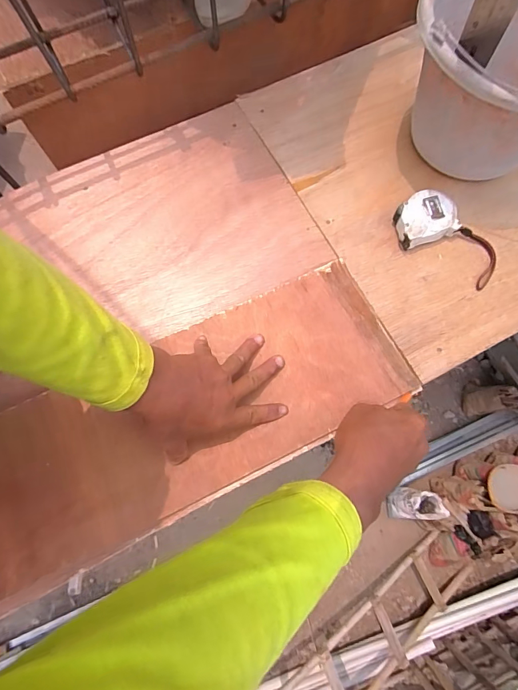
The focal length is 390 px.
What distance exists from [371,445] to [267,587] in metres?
0.144

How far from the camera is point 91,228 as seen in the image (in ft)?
1.761

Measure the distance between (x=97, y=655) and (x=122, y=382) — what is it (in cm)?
17.6

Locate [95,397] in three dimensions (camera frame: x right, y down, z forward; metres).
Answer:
(-0.129, 0.041, 0.310)

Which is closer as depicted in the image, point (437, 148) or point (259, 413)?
point (259, 413)

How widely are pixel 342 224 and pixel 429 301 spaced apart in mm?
154

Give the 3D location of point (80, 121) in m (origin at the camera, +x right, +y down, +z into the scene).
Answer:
(-0.352, -0.442, 0.775)

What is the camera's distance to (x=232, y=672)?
19.5 centimetres

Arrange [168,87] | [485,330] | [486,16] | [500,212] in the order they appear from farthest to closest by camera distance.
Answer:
[168,87], [500,212], [485,330], [486,16]

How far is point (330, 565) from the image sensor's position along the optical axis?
0.853 feet

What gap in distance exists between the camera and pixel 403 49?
63.5cm

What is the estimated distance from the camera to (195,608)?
0.209 metres

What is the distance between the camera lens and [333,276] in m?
0.504

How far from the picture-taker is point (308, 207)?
54.6cm

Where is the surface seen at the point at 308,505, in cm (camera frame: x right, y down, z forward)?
(3.5, 11.5, 28.1)

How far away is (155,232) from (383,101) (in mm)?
403

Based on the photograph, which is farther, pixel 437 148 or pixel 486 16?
pixel 437 148

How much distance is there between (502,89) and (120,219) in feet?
1.518

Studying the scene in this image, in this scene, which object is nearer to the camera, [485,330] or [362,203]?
[485,330]

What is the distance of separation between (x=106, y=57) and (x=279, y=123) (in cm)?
32.8

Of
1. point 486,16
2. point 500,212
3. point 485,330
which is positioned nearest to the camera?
point 486,16

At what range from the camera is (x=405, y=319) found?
0.493 meters

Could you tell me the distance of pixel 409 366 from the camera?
471 mm
